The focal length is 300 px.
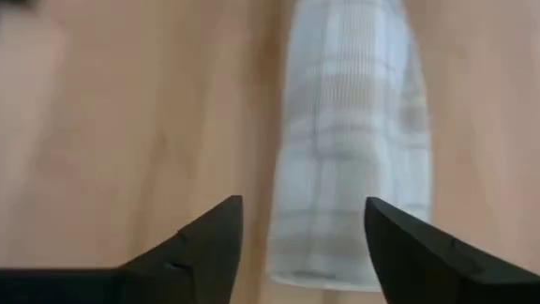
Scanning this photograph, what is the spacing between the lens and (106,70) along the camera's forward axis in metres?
0.201

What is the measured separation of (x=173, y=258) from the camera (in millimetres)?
62

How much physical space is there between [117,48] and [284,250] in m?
0.171

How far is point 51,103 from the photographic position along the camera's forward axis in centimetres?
19.2

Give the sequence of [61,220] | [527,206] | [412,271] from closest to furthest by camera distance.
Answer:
[412,271]
[61,220]
[527,206]

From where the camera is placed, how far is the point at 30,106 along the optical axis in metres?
0.190

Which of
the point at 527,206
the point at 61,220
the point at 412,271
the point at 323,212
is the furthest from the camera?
the point at 527,206

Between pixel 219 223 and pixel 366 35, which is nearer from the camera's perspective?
pixel 219 223

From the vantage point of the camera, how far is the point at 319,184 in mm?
151

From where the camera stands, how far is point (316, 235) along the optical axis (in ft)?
0.476

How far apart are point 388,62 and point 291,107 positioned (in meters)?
0.059

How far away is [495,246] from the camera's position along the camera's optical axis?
200 millimetres

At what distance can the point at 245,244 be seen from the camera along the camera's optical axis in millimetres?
183

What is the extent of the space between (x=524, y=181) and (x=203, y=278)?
0.815 feet

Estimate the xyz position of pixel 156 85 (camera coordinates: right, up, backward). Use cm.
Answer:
(-7.5, 4.4, -20.2)

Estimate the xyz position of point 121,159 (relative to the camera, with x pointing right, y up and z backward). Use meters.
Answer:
(-0.091, -0.005, -0.188)

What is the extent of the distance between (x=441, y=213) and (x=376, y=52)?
0.386 feet

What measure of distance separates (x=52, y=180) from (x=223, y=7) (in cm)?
16.1

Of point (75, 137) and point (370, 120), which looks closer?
point (370, 120)

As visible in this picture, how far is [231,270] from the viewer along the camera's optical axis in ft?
0.289

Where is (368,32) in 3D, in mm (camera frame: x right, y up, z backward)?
(55, 66, -167)

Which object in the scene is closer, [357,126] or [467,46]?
[357,126]

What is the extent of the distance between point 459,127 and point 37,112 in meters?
0.285
